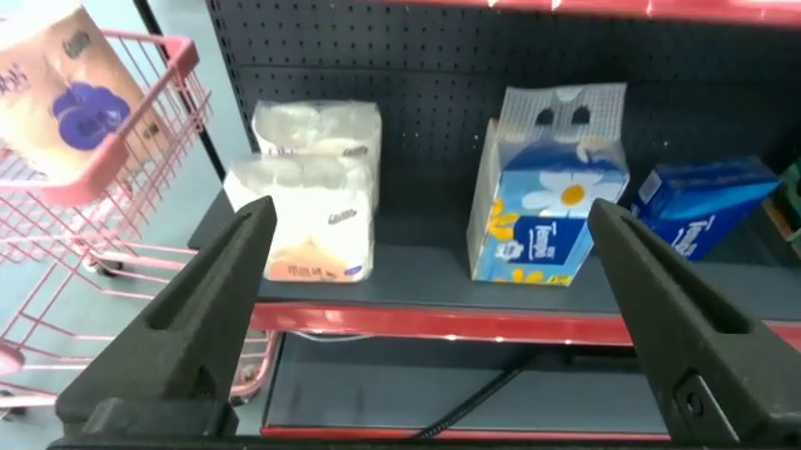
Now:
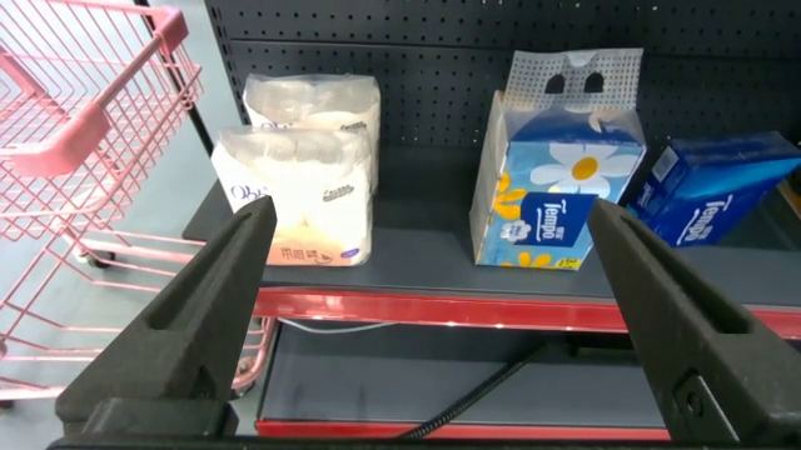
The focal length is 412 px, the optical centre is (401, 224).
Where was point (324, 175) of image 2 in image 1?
[329, 200]
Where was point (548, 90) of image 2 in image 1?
[539, 122]
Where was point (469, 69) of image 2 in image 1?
[466, 93]
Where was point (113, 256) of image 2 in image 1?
[121, 266]
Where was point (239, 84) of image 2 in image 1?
[247, 107]
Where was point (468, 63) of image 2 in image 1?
[465, 87]
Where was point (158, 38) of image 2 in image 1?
[172, 68]
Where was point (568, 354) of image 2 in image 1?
[563, 362]
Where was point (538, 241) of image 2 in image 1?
[531, 260]
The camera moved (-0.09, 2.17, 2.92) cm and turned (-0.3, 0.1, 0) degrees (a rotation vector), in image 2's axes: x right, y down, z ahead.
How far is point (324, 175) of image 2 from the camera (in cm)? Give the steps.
In image 1: (329, 200)
Lens distortion: small
With the camera's turn undone = (329, 200) rotated by (0.3, -0.1, 0) degrees = (328, 198)
Parallax in y = 198 − 175 = 23 px
Pixels from centre = 198 − 224 = -26 px
Depth = (focal length × move down − pixels from centre × move ahead) / parallax = (412 × 2.17 − (-26) × 2.92) / 23 = (894.04 − (-75.92)) / 23 = 969.96 / 23 = 42.2 cm
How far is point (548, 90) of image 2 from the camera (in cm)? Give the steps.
In image 1: (539, 122)
Lens distortion: small
With the camera's turn undone = (539, 122) rotated by (0.3, -0.1, 0) degrees = (538, 120)
Parallax in y = 120 − 90 = 30 px
Pixels from centre = 120 − 224 = -104 px
Depth = (focal length × move down − pixels from centre × move ahead) / parallax = (412 × 2.17 − (-104) × 2.92) / 30 = (894.04 − (-303.68)) / 30 = 1197.72 / 30 = 39.9 cm
